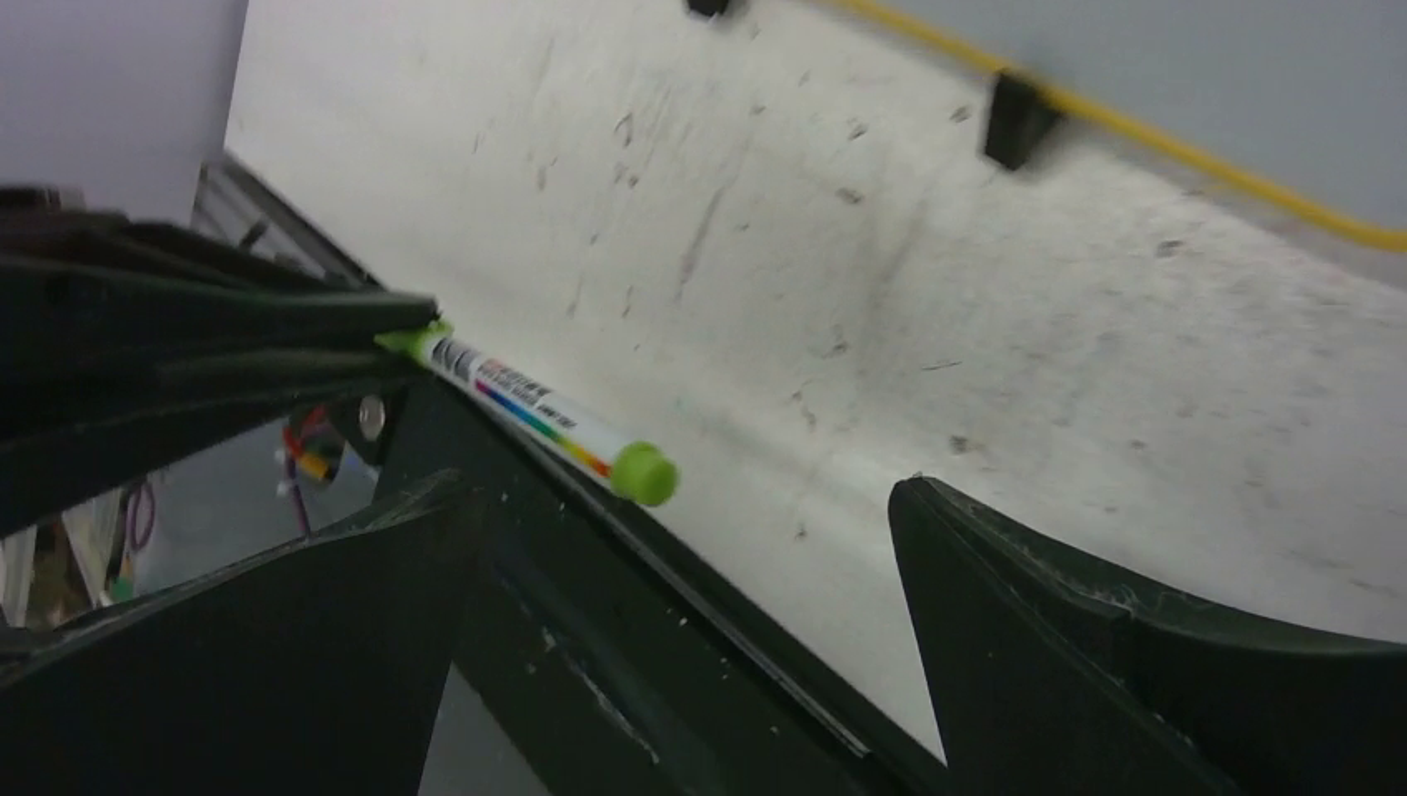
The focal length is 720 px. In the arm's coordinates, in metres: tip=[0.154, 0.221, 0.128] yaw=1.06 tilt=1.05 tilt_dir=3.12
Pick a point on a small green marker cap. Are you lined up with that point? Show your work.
Small green marker cap: pixel (642, 471)
Spot straight below the gripper: (683, 485)
Error right in the image: about 0.012 m, after correcting for the viewing angle (in raw pixels, the point is left of the landing spot)
Error up in the image: about 0.005 m
Image right, in the arm's axes = (cos(yaw), sin(yaw)) = (cos(1.06), sin(1.06)) = (0.489, 0.872)
Image up, in the arm's axes = (-sin(yaw), cos(yaw)) = (-0.872, 0.489)
Move = error right * image right + error up * image up = 0.012 * (0.489, 0.872) + 0.005 * (-0.872, 0.489) = (0.002, 0.013) m
Goal = tip + move = (0.154, 0.221) + (0.002, 0.013) = (0.156, 0.234) m
Length of the move = sqrt(0.002^2 + 0.013^2) = 0.013 m
Lined up (within 0.02 m)? 0.013 < 0.02, so yes
